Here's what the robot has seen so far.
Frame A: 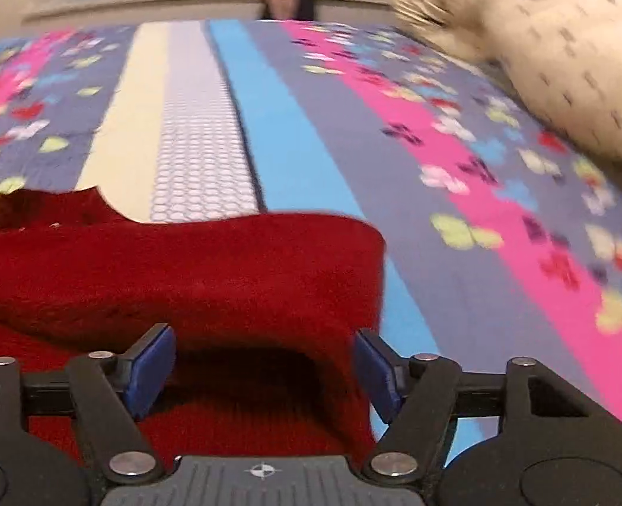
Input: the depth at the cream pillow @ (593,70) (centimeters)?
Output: 57.4
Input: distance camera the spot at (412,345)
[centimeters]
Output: 30.8
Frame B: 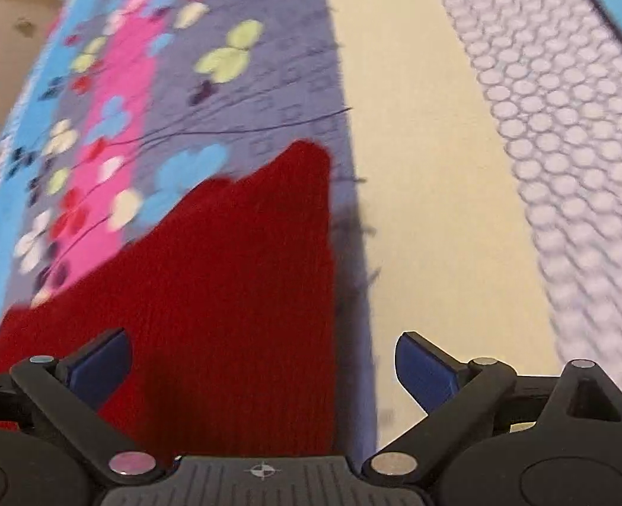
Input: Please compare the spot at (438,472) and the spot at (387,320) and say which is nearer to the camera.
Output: spot at (438,472)
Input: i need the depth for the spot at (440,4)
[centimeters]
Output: 28.6
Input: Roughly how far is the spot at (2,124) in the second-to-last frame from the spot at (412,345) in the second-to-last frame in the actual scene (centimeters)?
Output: 61.5
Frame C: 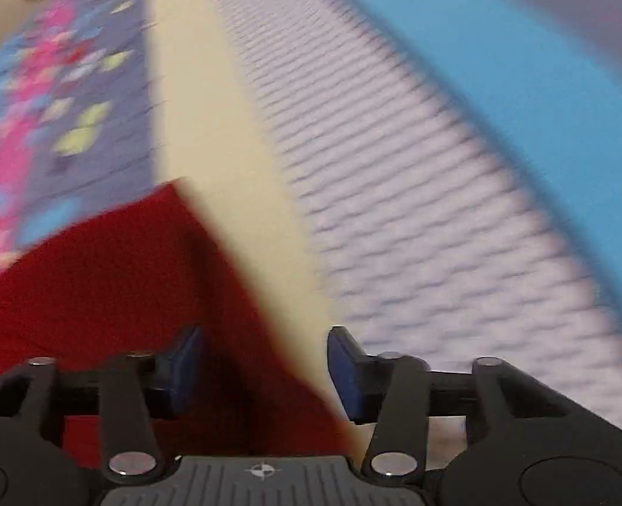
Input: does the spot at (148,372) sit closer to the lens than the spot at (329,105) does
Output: Yes
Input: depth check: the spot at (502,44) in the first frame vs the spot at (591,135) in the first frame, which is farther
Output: spot at (502,44) in the first frame
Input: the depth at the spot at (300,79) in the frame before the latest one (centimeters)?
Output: 32.1
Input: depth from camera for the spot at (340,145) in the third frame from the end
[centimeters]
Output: 55.2
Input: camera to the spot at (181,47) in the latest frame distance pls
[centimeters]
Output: 41.9
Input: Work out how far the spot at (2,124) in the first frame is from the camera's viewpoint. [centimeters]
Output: 51.6
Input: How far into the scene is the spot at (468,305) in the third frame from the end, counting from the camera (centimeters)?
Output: 35.0
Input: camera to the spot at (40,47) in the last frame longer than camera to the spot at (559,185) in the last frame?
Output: Yes
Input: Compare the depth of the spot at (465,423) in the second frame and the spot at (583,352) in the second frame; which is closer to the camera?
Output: spot at (465,423) in the second frame
